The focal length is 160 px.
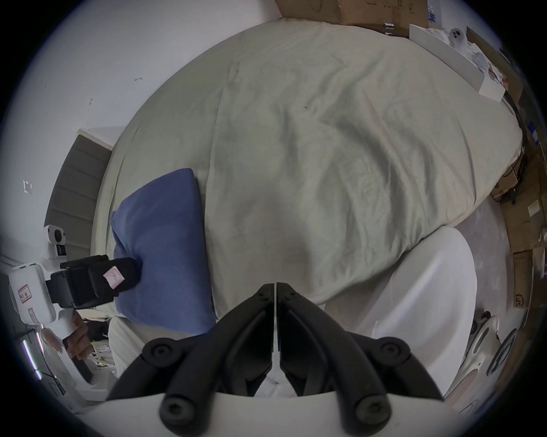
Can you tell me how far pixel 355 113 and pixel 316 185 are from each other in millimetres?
105

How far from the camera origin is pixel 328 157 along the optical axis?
14.5 centimetres

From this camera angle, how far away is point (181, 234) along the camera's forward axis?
0.531 ft

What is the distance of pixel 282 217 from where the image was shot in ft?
0.491

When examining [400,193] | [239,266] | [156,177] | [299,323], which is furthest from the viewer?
[156,177]

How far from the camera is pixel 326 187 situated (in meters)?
0.140

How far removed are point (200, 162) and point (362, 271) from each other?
9.31 inches

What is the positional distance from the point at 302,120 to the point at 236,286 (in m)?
0.199

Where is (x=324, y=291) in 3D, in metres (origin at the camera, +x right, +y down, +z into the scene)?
(0.044, 0.063, 0.128)

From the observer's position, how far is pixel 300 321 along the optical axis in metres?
0.065

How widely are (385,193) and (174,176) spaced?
236mm

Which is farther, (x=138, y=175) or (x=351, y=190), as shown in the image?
(x=138, y=175)

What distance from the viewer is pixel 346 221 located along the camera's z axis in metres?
0.130

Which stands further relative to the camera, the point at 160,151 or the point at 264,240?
the point at 160,151

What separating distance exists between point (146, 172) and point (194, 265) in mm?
281

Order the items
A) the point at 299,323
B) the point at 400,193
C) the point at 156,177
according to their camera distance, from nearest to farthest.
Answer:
the point at 299,323 < the point at 400,193 < the point at 156,177

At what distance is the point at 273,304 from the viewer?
0.272 ft

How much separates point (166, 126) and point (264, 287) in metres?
0.428

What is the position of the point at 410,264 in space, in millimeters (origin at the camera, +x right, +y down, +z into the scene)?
(118, 39, 102)

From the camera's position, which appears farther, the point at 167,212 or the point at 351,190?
the point at 167,212

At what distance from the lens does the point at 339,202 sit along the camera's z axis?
134 millimetres

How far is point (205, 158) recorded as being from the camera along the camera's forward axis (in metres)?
0.206

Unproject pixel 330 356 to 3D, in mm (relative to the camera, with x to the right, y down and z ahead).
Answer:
(20, 49, 42)
